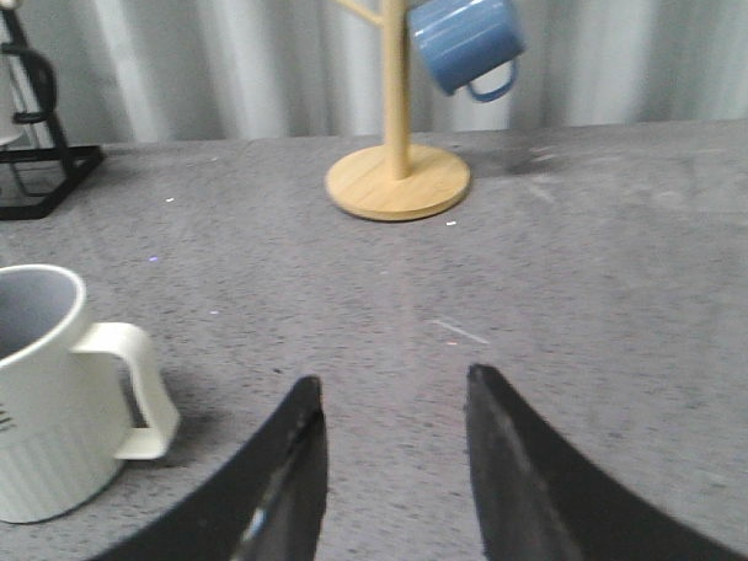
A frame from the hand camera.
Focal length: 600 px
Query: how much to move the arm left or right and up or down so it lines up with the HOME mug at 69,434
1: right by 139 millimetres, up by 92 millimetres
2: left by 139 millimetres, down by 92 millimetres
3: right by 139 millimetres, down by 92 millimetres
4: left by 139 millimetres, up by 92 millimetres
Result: 2
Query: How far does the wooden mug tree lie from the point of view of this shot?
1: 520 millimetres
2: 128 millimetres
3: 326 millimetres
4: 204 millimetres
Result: 1
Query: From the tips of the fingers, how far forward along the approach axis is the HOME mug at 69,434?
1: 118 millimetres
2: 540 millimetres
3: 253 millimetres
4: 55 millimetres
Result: 1
